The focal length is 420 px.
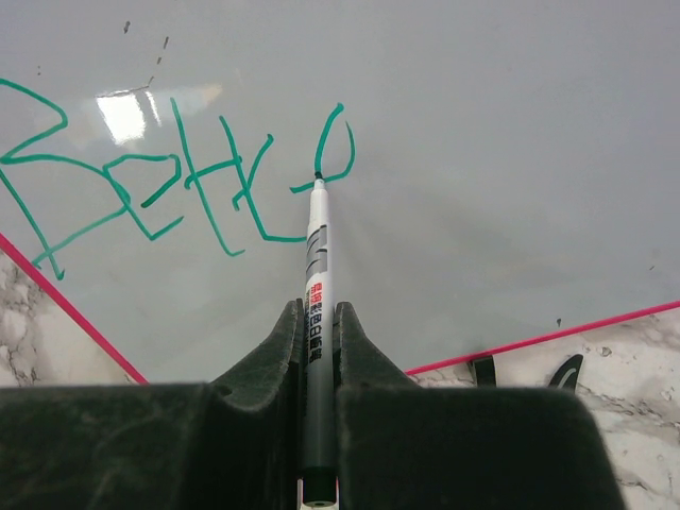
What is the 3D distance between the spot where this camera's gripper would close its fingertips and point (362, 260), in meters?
0.083

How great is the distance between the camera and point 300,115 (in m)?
0.179

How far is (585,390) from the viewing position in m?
0.279

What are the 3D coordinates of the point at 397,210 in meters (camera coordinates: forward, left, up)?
(0.211, -0.028, 0.024)

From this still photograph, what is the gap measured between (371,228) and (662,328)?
0.749 feet

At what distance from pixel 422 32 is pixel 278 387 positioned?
0.485 ft

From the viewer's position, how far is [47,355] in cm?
38.8

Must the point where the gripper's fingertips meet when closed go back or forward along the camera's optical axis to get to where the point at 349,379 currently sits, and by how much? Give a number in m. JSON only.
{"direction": "back", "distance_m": 0.067}

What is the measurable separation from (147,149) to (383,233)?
4.66 inches

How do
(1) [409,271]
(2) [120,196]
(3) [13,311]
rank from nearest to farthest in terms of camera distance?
(2) [120,196], (1) [409,271], (3) [13,311]

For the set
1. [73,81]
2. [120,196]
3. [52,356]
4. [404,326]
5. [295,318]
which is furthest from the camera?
[52,356]

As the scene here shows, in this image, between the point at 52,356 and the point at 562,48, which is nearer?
the point at 562,48

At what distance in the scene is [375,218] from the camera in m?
0.213

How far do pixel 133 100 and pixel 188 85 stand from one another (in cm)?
2.4

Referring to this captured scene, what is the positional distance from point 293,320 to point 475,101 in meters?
0.125

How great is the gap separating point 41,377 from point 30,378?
12 mm

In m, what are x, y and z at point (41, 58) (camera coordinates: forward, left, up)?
(0.159, 0.116, 0.077)

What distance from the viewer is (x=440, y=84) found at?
0.175 meters

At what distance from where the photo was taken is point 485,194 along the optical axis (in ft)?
0.683

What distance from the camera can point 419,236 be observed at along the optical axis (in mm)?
221

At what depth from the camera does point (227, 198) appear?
20.0 centimetres

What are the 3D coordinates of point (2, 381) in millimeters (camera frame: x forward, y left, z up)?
(386, 319, -116)

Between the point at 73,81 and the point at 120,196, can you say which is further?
the point at 120,196

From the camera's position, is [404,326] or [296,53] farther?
[404,326]

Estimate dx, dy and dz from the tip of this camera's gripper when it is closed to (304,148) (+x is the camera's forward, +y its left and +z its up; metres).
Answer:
(0.039, 0.012, 0.069)

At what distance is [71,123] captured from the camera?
0.570 feet

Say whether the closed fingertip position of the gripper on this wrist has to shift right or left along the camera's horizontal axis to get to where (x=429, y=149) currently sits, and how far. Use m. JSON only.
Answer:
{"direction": "right", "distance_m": 0.046}
